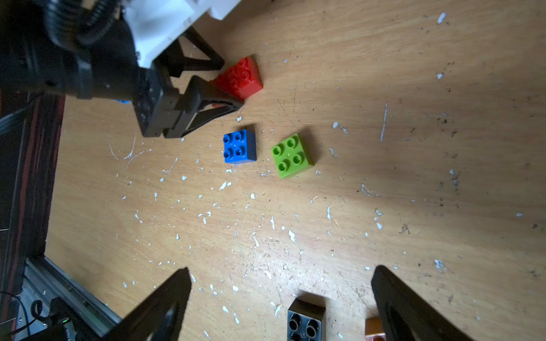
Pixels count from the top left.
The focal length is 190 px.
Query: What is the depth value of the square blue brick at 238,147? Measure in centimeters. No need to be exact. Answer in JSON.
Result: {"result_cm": 21}
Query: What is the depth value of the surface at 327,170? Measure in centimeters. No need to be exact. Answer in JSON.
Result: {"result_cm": 19}
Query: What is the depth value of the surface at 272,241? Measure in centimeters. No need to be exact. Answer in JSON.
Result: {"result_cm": 21}
